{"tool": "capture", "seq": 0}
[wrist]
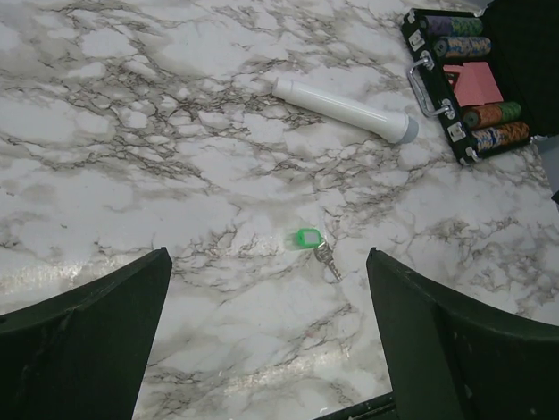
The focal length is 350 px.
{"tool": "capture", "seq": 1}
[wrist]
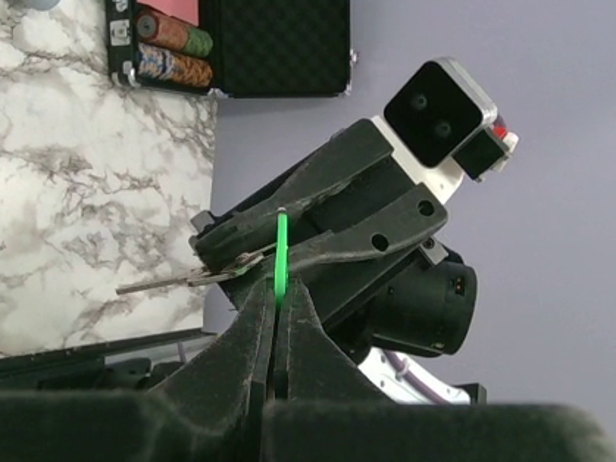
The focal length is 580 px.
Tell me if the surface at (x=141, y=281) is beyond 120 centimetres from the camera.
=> No
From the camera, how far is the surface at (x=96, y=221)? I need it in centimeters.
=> 68.2
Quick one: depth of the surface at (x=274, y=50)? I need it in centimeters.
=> 88.3
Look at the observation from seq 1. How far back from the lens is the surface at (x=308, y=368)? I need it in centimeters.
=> 9.0
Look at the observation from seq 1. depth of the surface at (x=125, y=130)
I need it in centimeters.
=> 73.1
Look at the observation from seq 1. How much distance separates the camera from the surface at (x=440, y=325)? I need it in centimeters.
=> 33.1
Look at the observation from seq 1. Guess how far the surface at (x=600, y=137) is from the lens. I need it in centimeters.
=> 81.2
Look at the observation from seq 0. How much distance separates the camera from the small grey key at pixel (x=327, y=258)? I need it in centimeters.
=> 45.3
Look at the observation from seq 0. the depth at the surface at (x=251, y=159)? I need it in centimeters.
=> 44.6
